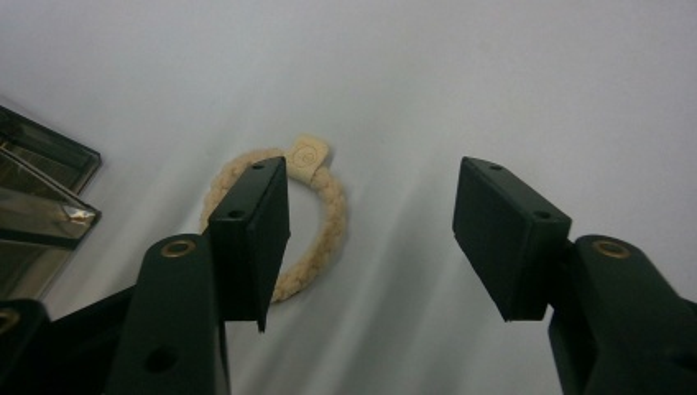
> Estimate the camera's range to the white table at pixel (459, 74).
14.3 cm
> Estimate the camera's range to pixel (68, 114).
16.0 cm
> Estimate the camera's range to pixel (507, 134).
13.4 cm
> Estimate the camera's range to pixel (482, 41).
14.6 cm
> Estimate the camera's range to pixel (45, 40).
17.4 cm
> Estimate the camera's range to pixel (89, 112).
15.9 cm
